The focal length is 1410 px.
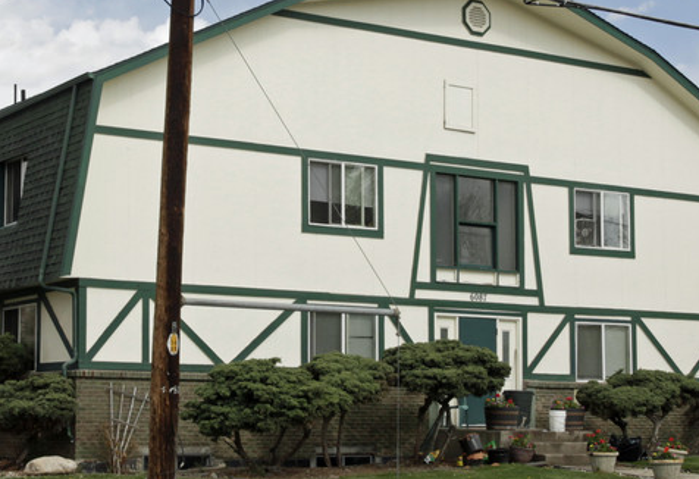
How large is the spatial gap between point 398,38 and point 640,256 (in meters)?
8.04

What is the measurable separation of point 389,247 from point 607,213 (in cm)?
626

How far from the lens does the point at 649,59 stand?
3298cm

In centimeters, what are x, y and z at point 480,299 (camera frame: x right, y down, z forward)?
(274, 125, 3023)

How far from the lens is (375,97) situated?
28.9 meters

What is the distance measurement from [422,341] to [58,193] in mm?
8227

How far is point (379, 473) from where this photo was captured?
2581 cm

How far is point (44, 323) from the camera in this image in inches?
1015

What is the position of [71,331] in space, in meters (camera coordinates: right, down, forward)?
(-4.96, 1.64, 24.90)

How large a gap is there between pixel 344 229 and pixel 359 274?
938 millimetres

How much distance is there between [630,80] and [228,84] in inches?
432

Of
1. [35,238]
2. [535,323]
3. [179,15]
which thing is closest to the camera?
[179,15]

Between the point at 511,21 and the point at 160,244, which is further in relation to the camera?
the point at 511,21

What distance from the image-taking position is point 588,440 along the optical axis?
1132 inches

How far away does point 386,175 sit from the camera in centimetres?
2898

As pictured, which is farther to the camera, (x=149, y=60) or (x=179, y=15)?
(x=149, y=60)

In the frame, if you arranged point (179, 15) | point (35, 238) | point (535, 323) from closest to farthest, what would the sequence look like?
point (179, 15) → point (35, 238) → point (535, 323)

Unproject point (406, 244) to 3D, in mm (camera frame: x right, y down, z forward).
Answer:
(1140, 104, 29147)

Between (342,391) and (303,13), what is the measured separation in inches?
302

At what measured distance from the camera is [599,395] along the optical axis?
29.5 m

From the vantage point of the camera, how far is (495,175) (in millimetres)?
30752

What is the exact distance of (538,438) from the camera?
2901cm

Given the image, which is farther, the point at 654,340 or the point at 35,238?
the point at 654,340
